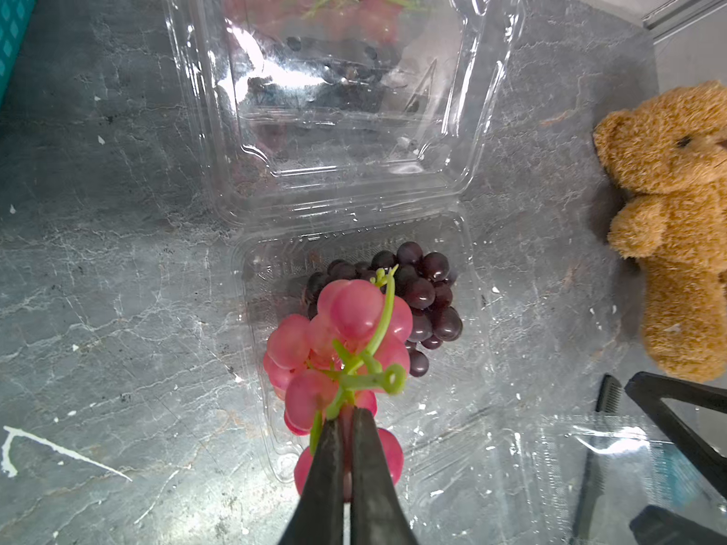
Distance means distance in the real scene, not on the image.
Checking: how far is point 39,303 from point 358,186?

Around 21.5 cm

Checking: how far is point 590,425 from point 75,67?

Around 55.3 cm

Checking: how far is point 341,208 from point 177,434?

Around 18.3 cm

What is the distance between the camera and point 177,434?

Around 19.1 cm

